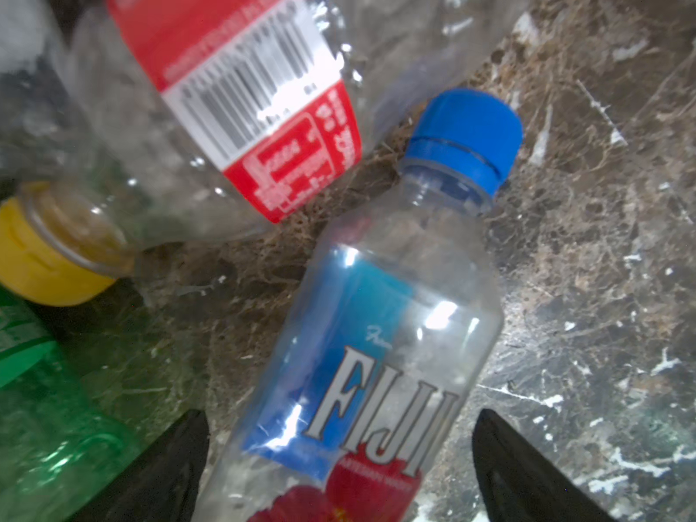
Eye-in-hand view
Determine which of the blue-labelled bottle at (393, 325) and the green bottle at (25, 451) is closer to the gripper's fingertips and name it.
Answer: The blue-labelled bottle.
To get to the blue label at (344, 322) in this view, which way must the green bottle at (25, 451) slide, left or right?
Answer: Right.
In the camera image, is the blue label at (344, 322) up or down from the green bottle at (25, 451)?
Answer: Up.
